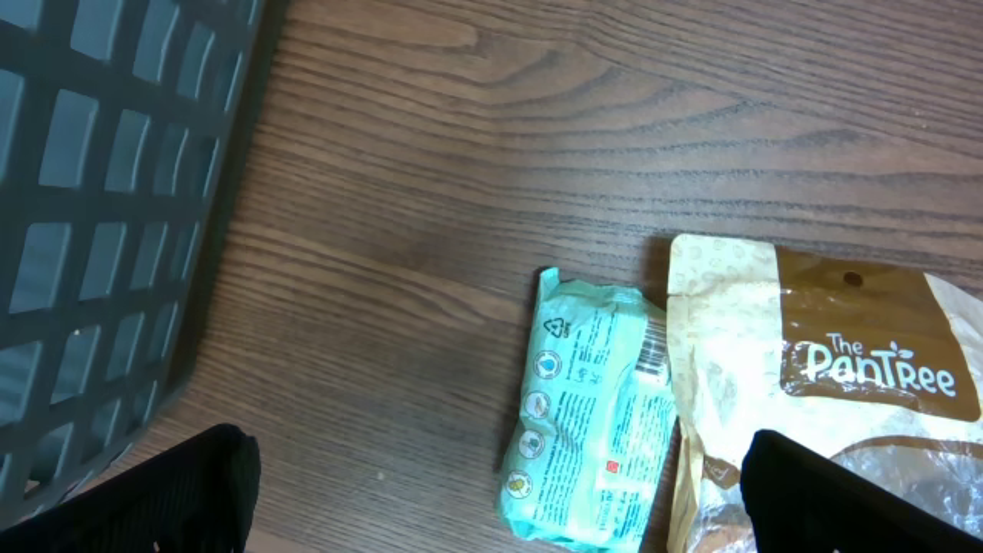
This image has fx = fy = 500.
Going to the teal packet at pixel (589, 447) and then back again, does the gripper move rightward first, in the camera's view? yes
If the goal is to get the brown pouch farther from the photo's vertical midline, should I tap its right or left side? left
From the wrist camera's view, which side of the teal packet at pixel (589, 447) faces away from the gripper: left or right? right
To approach the brown pouch, should a gripper at the image's centre head right or left in the picture? right
